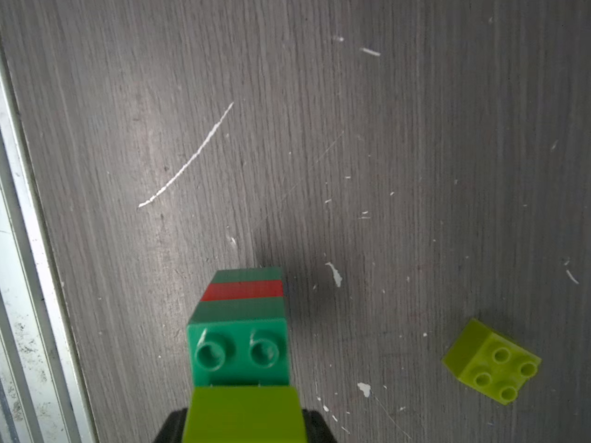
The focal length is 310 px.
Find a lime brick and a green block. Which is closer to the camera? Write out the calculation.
Lime brick: pixel (244, 430), depth ≈ 7.7 cm
Green block: pixel (486, 360), depth ≈ 17.1 cm
Comparison: 7.7 < 17.1
Answer: lime brick
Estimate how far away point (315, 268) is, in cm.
18.8
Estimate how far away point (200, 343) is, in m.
0.09
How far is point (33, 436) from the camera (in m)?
0.23
